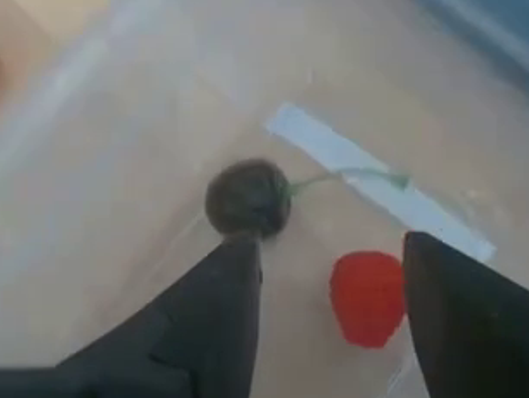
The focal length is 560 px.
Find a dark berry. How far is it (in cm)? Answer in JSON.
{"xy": [248, 198], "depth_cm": 16.9}
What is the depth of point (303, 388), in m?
0.163
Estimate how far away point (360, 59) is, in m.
0.192
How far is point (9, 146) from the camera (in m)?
0.178
